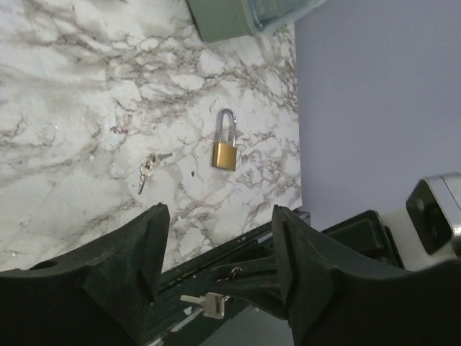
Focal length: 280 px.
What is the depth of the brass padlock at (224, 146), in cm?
54.1
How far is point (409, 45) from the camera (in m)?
0.672
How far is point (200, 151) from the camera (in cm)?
48.4
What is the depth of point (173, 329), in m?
0.431
